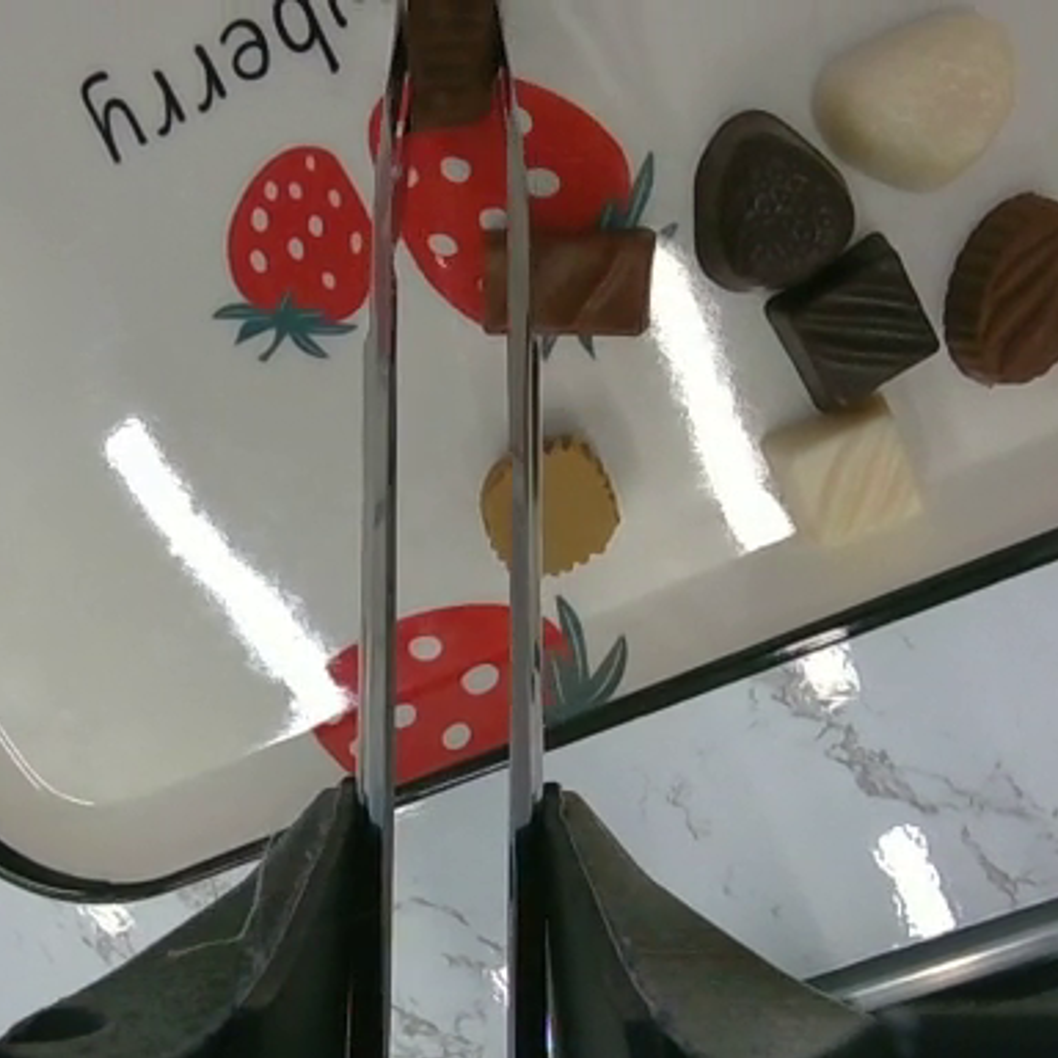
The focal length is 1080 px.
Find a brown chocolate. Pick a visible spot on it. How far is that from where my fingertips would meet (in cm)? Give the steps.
Where the fingertips would meet: at (449, 814), depth ≈ 14.9 cm
Brown chocolate: at (450, 39), depth ≈ 19.5 cm
Ahead = object depth - fingertip depth = 19.5 - 14.9 = 4.6 cm
Right of the fingertips ≈ 0.0 cm
Down from the fingertips ≈ -13.5 cm
Total distance = √(ahead² + right² + down²) = √(4.6² + 0.0² + (-13.5)²) = 14.3 cm
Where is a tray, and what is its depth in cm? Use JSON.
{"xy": [1, 276], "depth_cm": 23.5}
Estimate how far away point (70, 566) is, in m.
0.262
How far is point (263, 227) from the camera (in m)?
0.227
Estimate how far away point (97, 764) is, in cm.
28.5
